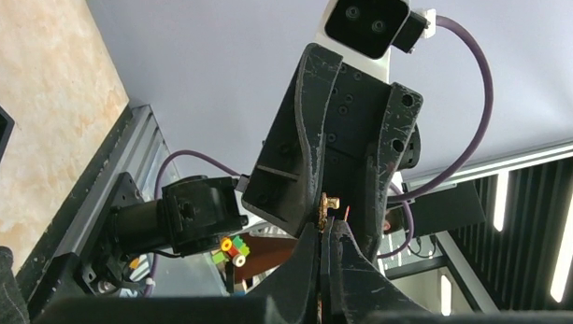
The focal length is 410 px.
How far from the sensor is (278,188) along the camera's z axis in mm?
219

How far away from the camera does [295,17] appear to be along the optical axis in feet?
2.322

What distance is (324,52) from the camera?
23.0 centimetres

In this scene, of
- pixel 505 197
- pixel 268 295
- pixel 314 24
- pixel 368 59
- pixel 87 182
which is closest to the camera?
pixel 268 295

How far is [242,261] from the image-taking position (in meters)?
0.960

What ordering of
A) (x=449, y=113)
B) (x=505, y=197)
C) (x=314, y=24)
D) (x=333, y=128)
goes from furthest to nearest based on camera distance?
(x=505, y=197), (x=449, y=113), (x=314, y=24), (x=333, y=128)

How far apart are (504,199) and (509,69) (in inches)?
151.27

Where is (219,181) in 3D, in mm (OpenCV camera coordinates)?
(-77, 23, 484)

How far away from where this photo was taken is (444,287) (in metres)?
5.389

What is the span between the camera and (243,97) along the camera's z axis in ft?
2.533

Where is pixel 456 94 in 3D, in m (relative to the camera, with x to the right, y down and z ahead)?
(0.348, -0.138, 0.798)

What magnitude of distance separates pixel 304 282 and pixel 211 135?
737mm

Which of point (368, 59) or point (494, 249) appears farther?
point (494, 249)

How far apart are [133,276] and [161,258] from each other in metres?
0.112

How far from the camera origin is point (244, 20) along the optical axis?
704 mm

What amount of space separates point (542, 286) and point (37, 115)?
4404 mm

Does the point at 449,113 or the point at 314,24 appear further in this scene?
the point at 449,113

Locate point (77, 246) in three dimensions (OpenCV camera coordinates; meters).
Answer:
(-0.214, 0.088, 0.433)

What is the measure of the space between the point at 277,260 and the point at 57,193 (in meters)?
0.698

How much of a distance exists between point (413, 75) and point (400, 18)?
1.848 ft

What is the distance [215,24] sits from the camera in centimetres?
70.6

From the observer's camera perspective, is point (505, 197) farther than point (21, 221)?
Yes

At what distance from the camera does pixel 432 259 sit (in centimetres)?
591.0
